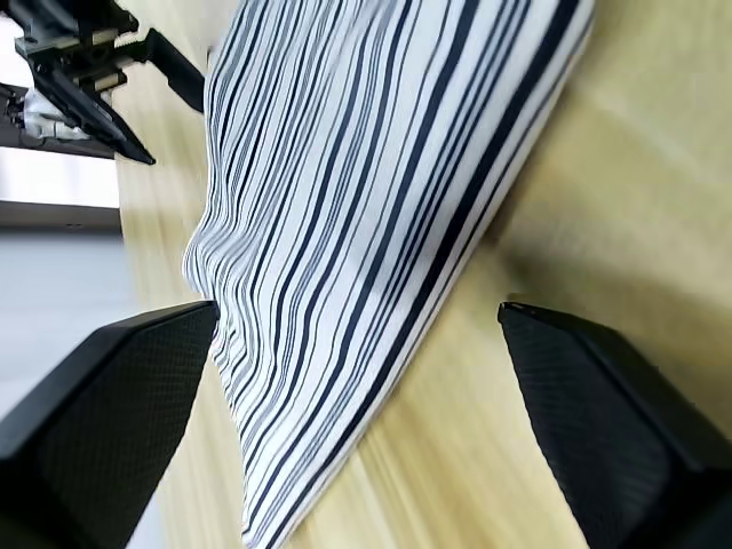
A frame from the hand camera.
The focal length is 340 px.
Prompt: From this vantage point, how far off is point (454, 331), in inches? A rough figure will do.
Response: 5 inches

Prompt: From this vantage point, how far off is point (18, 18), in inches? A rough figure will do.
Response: 8 inches

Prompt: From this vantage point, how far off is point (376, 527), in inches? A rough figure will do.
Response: 6 inches

